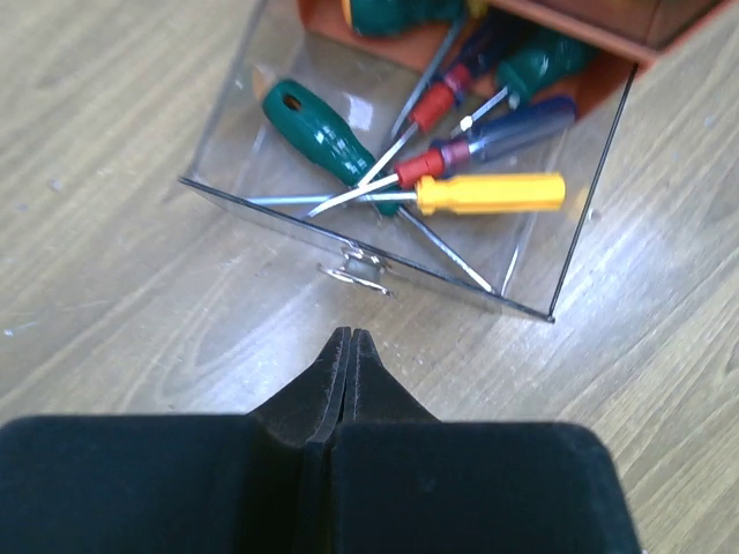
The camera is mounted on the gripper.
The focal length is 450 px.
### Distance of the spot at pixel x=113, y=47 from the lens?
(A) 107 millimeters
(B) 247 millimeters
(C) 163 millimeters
(B) 247 millimeters

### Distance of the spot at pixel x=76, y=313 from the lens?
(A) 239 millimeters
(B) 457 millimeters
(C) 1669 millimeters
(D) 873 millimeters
(A) 239 millimeters

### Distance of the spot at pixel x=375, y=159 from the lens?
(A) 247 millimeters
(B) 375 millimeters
(A) 247 millimeters

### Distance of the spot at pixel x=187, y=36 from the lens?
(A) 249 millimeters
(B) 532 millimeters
(A) 249 millimeters

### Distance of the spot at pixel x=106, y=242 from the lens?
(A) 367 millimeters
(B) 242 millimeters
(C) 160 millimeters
(B) 242 millimeters

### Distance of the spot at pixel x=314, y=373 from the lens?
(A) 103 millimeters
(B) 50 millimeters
(A) 103 millimeters

